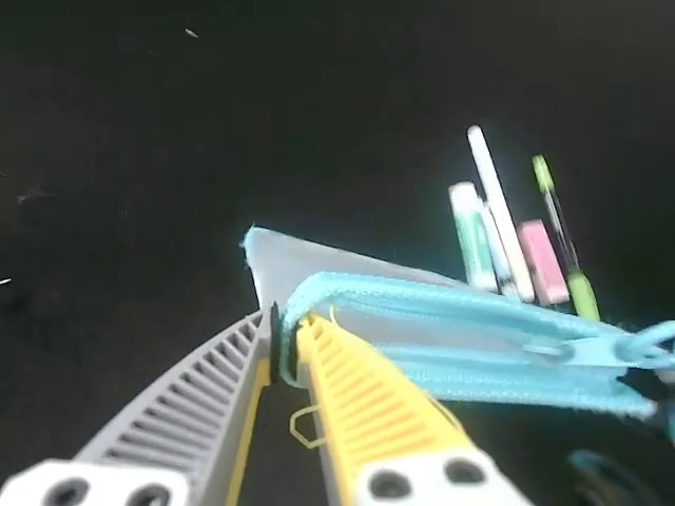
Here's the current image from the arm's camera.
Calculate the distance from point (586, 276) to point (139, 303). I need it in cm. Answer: They're about 30.2 cm apart.
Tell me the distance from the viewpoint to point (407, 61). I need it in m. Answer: Estimated at 0.384 m.
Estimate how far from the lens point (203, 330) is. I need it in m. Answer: Roughly 0.316 m from the viewpoint.
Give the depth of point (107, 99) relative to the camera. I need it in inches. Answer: Around 14.2 in.
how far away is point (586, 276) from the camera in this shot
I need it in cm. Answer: Maybe 32.6 cm.
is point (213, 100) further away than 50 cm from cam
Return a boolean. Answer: False
